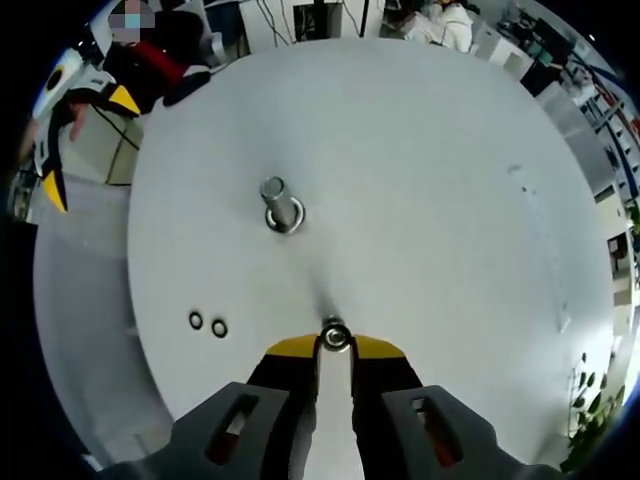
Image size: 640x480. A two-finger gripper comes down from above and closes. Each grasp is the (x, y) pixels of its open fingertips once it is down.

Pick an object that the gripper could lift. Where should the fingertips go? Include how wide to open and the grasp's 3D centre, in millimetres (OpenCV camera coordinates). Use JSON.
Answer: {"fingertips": [[258, 218], [304, 196]], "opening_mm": 41, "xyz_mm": [-37, -31, 167]}

